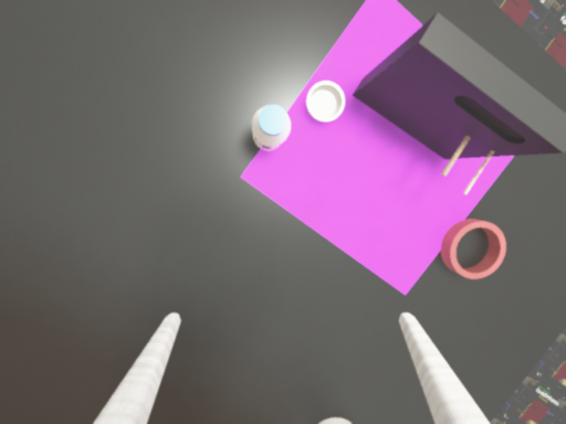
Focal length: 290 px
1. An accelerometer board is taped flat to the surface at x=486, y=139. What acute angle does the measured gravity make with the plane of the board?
0 deg
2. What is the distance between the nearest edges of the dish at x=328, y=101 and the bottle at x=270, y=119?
41 mm
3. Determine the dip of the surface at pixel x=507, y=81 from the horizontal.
0 deg
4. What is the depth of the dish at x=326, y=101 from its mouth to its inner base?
18 mm
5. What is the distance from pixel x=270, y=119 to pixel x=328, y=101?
161 mm
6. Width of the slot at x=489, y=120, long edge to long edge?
23 mm
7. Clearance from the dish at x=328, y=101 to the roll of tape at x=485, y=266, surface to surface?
261 mm
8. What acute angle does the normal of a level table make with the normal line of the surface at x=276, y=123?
0 deg
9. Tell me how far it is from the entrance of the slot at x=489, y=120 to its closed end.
6 mm
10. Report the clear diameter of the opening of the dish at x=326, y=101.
46 mm
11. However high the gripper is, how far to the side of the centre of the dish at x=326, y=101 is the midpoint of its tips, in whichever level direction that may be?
172 mm
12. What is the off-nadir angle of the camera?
10 deg
